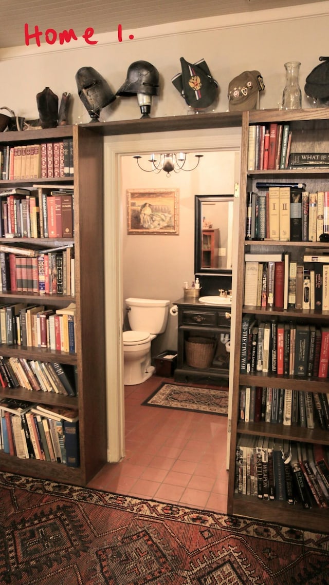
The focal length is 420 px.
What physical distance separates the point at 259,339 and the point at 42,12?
2144 mm

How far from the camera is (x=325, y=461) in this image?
7.18 ft

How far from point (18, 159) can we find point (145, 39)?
102 centimetres

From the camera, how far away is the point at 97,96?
7.88 ft

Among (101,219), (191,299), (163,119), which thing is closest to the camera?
(163,119)

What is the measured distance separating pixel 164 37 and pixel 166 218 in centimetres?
233

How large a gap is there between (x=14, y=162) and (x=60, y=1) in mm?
891

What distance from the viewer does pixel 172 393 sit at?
4078 mm

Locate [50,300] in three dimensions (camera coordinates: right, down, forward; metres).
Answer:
(-0.77, 0.05, 2.83)

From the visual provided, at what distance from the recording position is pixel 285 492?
7.46 feet

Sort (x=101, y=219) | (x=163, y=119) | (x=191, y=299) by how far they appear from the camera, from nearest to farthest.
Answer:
(x=163, y=119)
(x=101, y=219)
(x=191, y=299)

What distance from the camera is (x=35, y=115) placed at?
2.72 meters

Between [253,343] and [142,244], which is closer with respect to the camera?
[253,343]

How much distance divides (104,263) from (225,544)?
1.71 m

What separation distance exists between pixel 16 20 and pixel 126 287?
298cm

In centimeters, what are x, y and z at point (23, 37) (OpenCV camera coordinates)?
(-87, -157, 259)

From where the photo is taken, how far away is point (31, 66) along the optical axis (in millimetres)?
2701

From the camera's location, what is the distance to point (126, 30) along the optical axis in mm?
2455

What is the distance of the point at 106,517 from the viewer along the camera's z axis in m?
2.31

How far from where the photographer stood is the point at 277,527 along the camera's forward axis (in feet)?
7.34

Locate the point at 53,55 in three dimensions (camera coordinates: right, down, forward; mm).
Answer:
(-698, -1488, 2635)

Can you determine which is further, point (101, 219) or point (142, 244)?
point (142, 244)
